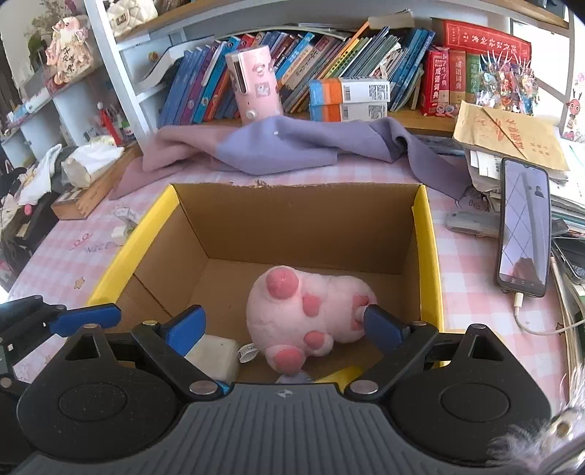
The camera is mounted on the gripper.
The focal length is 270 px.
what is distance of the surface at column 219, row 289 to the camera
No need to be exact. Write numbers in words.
Thirty centimetres.
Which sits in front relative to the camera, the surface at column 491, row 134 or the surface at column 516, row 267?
The surface at column 516, row 267.
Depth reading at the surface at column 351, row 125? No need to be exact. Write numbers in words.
Forty-one centimetres.
